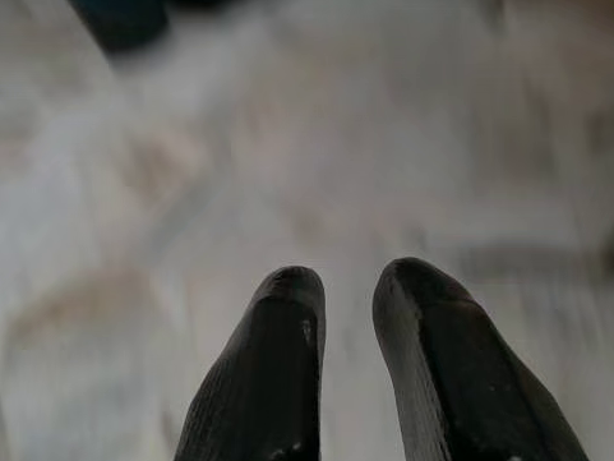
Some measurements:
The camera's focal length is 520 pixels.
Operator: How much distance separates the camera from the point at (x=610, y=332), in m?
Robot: 0.802
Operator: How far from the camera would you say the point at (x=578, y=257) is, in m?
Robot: 0.851
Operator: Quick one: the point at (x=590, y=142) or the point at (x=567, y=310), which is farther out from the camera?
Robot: point at (x=590, y=142)
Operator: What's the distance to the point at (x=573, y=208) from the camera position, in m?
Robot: 0.890
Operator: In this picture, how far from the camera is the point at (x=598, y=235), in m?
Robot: 0.863
